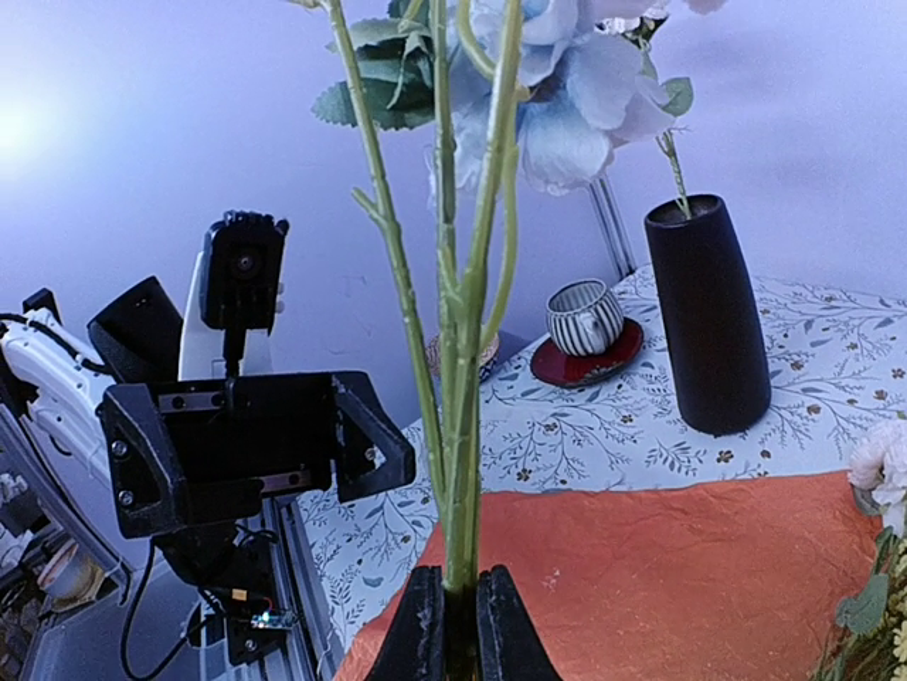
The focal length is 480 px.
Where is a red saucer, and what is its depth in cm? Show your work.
Position in the image: (561, 369)
Edges: (532, 370), (642, 342)
Apparent span = √((642 - 532)² + (370 - 342)²) = 114 px
Real span ≈ 14.9 cm
Distance from the camera = focal length × real span / apparent span = 480 × 14.9 / 114 = 62.7 cm
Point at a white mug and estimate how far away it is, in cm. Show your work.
Position in the image: (584, 311)
Edges: (547, 317), (622, 317)
Apparent span = 622 - 547 = 75 px
Real span ≈ 9.8 cm
Distance from the camera = focal length × real span / apparent span = 480 × 9.8 / 75 = 62.7 cm
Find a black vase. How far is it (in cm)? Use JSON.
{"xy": [713, 329], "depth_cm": 36.1}
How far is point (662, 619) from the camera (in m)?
0.282
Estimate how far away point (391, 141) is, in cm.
65.4
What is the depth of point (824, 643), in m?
0.201
